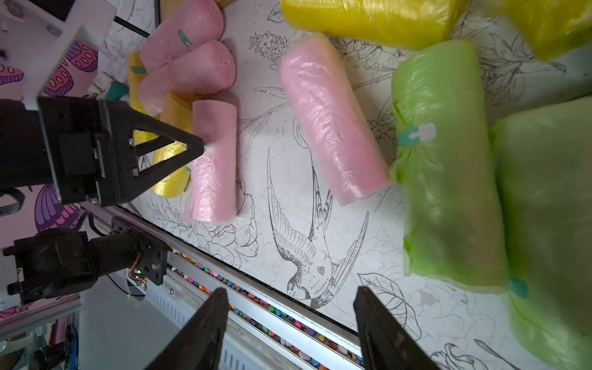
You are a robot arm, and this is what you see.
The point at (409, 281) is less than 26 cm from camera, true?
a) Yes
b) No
a) Yes
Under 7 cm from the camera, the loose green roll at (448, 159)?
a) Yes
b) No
b) No
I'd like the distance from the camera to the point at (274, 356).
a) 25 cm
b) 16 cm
a) 25 cm
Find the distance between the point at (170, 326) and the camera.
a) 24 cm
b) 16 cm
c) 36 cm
c) 36 cm
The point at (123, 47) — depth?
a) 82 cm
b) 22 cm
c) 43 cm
c) 43 cm
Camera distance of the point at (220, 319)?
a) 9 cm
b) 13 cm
a) 9 cm
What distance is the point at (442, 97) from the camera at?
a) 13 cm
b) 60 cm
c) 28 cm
a) 13 cm
